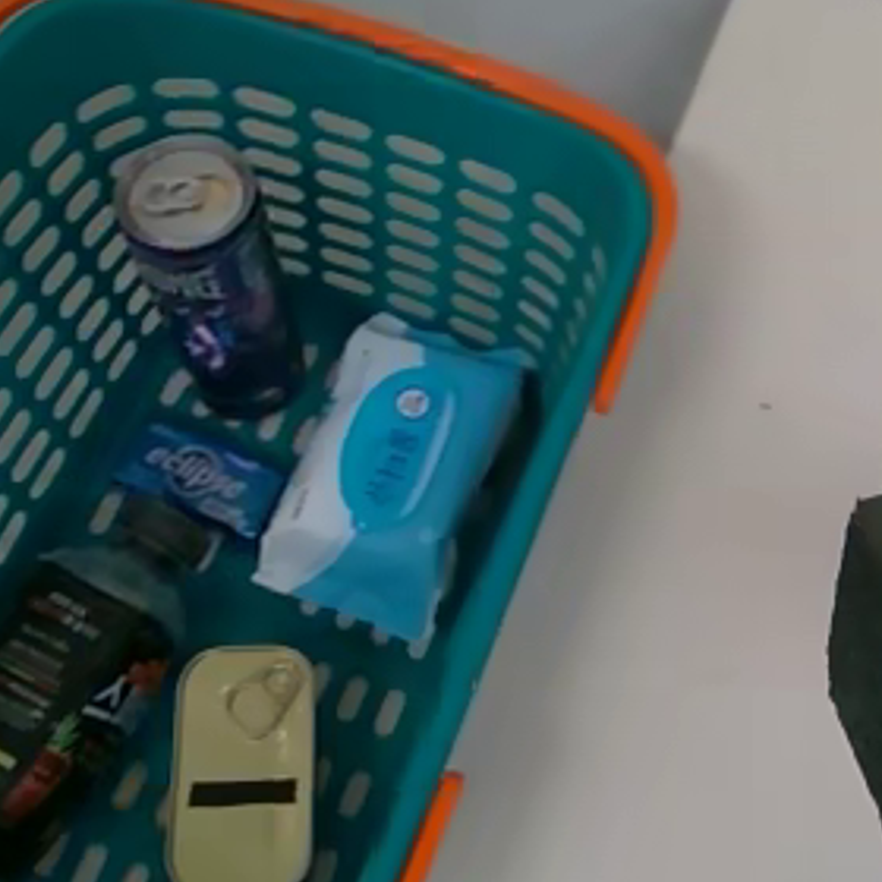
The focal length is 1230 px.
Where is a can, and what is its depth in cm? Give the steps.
Pixel: (215, 285)
Opposite edges: (154, 296), (274, 258)
Size in pixels = √((274 − 154)² + (296 − 258)²) = 126 px
Physical size ≈ 5.1 cm
Distance = focal length × physical size ÷ size in pixels = 1230 × 5.1 ÷ 126 = 49.8 cm
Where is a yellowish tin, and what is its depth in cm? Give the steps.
Pixel: (247, 773)
Opposite edges: (172, 773), (314, 776)
Size in pixels = √((314 − 172)² + (776 − 773)²) = 142 px
Physical size ≈ 5.6 cm
Distance = focal length × physical size ÷ size in pixels = 1230 × 5.6 ÷ 142 = 48.5 cm
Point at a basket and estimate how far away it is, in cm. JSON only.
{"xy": [555, 168], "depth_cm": 48.2}
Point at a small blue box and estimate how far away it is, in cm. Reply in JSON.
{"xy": [209, 474], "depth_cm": 57.3}
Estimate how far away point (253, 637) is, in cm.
55.9
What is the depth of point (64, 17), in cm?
47.0
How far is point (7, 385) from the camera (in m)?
0.51
